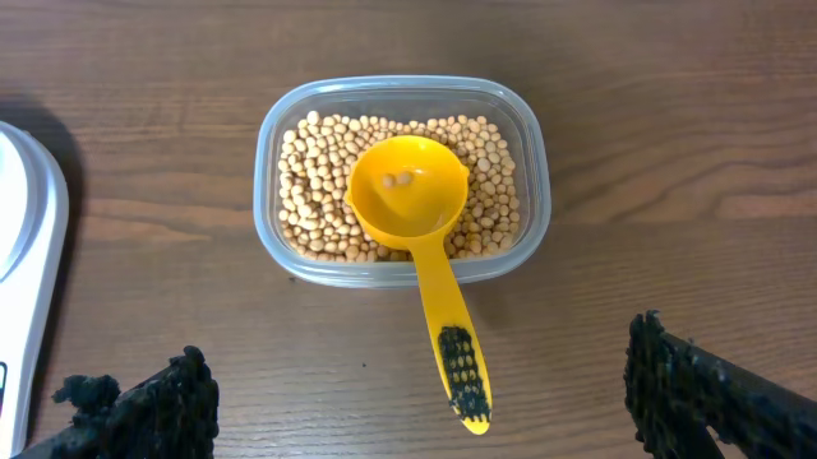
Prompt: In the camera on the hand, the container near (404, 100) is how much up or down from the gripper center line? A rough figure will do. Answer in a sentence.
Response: On the wrist cam picture, the container near (404, 100) is away from where the fingers aim, vertically, by 4 centimeters up.

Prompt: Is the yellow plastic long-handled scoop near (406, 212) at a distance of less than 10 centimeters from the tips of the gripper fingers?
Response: no

